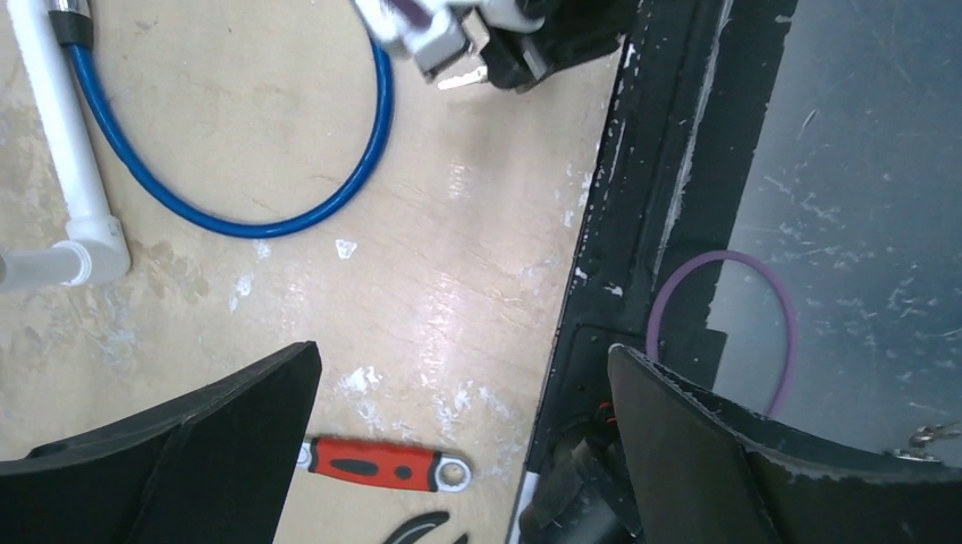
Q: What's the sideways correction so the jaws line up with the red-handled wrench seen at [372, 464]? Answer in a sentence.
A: The side-to-side move that centers the gripper on the red-handled wrench seen at [372, 464] is 0.086 meters to the left.
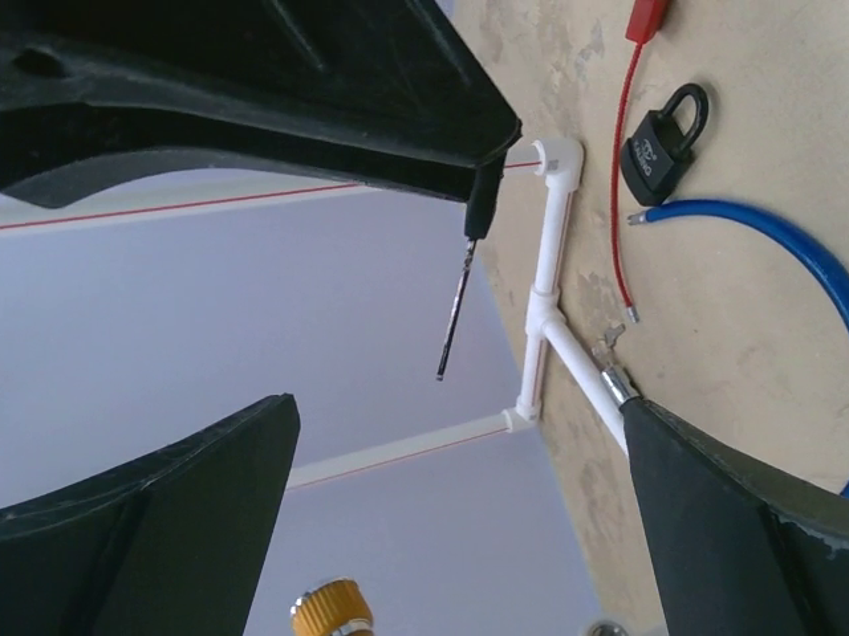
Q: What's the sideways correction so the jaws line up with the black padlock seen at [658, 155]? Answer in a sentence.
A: The side-to-side move that centers the gripper on the black padlock seen at [658, 155] is 0.131 meters to the right.
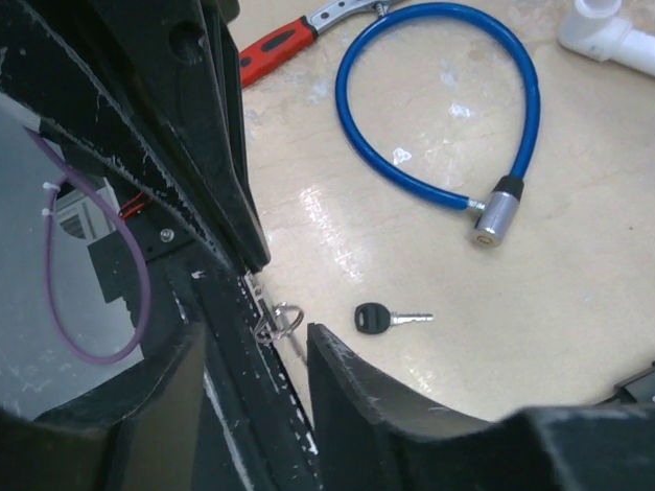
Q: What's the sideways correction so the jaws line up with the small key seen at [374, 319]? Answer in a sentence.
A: The side-to-side move that centers the gripper on the small key seen at [374, 319] is 0.096 meters to the right.
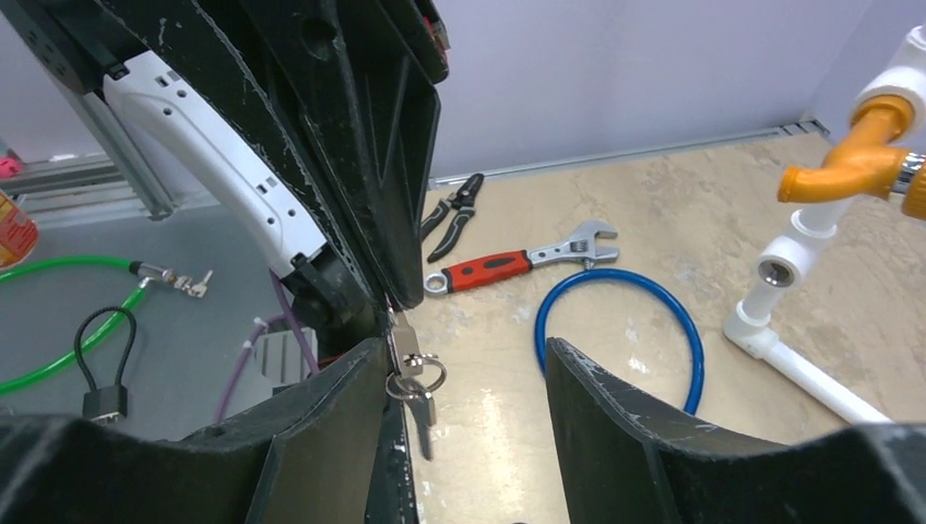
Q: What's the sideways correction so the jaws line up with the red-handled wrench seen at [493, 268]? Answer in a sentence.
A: The side-to-side move that centers the gripper on the red-handled wrench seen at [493, 268] is 0.028 meters to the right.
